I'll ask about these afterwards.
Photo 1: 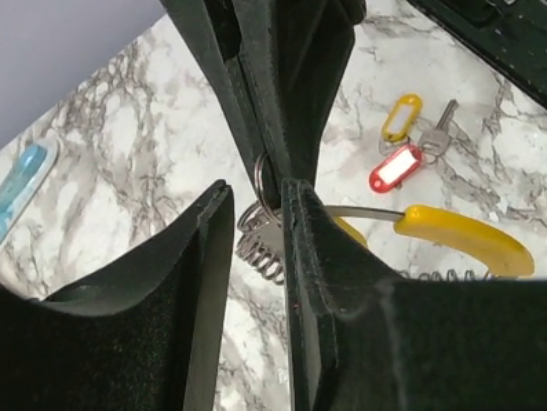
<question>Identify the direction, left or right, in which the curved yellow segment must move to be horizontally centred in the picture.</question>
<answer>left</answer>
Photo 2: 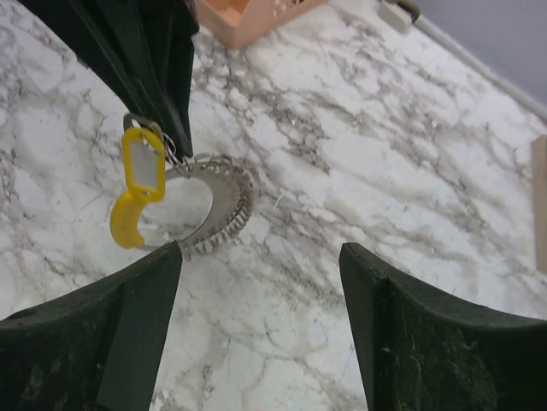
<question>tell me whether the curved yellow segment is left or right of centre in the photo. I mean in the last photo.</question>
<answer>left</answer>
